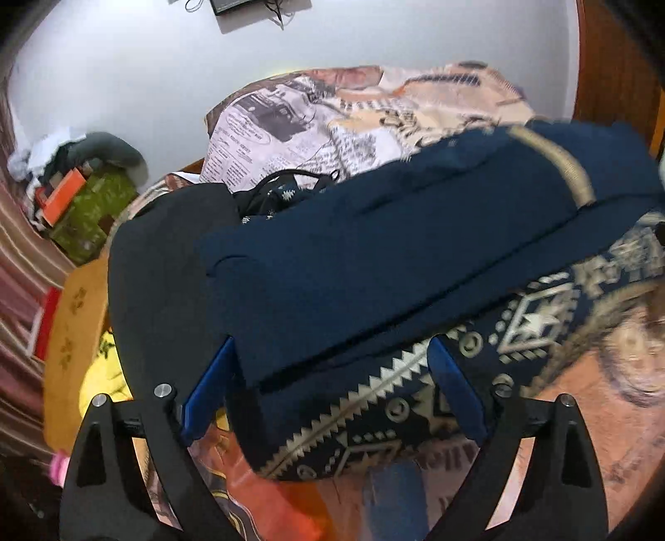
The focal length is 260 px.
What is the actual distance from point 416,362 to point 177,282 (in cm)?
19.3

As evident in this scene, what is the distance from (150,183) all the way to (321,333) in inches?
62.35

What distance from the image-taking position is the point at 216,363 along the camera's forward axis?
0.086m

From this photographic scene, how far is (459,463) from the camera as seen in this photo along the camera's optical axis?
100 millimetres

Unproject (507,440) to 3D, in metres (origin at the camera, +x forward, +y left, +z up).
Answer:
(0.044, -0.046, -0.045)

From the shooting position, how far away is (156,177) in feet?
3.739

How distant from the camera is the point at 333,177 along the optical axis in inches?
11.16

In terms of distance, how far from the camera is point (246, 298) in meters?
0.122

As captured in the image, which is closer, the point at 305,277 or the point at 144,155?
the point at 305,277

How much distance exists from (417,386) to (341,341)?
0.043 meters

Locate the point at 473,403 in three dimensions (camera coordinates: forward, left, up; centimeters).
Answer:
(6.3, -4.4, -4.3)

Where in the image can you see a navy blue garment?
(395, 249)

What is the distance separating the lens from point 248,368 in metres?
0.109

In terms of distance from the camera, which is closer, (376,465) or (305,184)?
(376,465)

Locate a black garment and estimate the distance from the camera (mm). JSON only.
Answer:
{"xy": [162, 266], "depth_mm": 198}

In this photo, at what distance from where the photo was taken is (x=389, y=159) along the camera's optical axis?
24.6 cm

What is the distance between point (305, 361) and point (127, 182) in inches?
61.73

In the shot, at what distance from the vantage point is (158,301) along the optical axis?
177 millimetres
